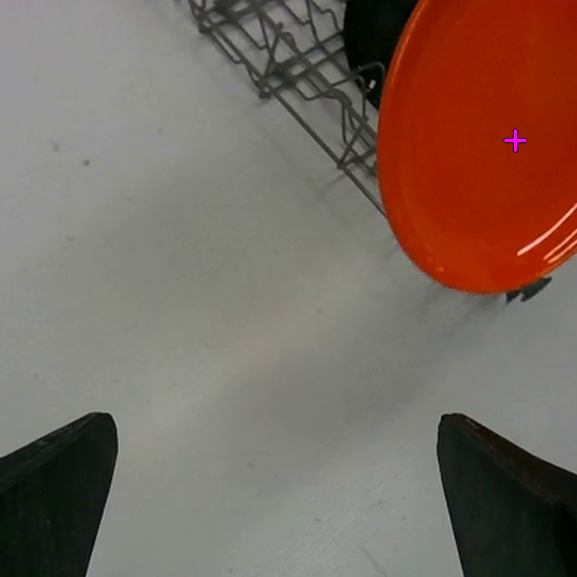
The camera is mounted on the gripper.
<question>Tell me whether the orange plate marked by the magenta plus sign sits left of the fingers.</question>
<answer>no</answer>
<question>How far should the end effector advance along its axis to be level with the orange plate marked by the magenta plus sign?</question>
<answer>6.2 inches</answer>
